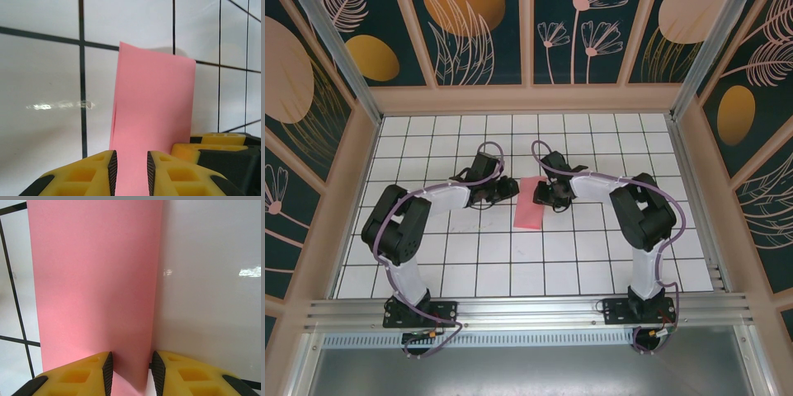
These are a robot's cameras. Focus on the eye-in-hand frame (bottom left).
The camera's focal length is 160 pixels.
Query: Where along the depth axis is the paper at (93, 281), counting from the camera? Answer in metres. Number only.
Result: 0.09
Query: Is the surface at (100, 304) further away from the camera than the surface at (254, 225)? True or false?
Result: True
Query: Can you tell how far the surface at (157, 232) is from the camera? Answer in metres. Number only.
Result: 0.08
Query: What's the spatial distance between the surface at (232, 336) and the paper at (93, 281)? Answer in metres. Number only.
Result: 0.08
Query: What is the distance between the camera and the surface at (32, 222)? Answer in metres. Number only.
Result: 0.10
Query: what is distance of the surface at (79, 237) to the camera
Answer in metres. Number only.
Result: 0.09
